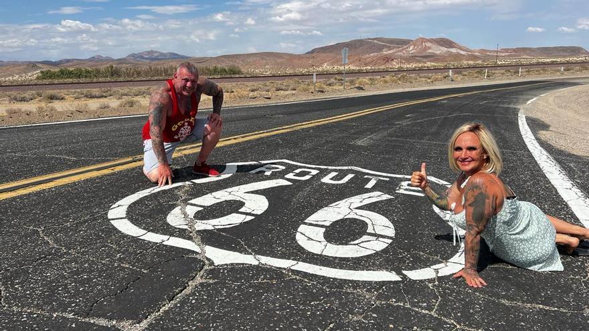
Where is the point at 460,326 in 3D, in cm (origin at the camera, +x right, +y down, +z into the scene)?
(82, 80, 201)

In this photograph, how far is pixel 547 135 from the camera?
325 inches

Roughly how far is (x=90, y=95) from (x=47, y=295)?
2899 centimetres

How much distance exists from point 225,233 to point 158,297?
2.96 ft

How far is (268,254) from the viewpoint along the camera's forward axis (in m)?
2.73

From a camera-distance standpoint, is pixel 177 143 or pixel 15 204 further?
pixel 177 143

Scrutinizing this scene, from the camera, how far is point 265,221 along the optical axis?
332 cm

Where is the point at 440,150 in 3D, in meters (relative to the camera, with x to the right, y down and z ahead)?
(2.29, -0.23, 6.35)

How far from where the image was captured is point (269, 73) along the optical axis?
251 ft

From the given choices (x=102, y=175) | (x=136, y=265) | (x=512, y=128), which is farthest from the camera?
(x=512, y=128)

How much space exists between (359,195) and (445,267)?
1484 millimetres

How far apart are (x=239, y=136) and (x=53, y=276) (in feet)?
17.2

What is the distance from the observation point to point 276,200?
12.6 ft

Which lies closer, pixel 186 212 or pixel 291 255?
pixel 291 255

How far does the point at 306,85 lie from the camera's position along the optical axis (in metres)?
33.0

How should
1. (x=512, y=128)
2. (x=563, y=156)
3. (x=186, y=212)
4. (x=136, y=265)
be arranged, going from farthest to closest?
(x=512, y=128) > (x=563, y=156) > (x=186, y=212) > (x=136, y=265)

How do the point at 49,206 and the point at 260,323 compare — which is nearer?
the point at 260,323

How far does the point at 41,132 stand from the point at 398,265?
7.88m

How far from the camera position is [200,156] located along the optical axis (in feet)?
16.1

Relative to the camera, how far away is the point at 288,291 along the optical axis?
227 cm

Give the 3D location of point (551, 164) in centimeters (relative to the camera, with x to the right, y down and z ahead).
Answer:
(350, -2, 553)

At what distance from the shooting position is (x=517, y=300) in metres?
2.24

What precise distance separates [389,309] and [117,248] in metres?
1.84
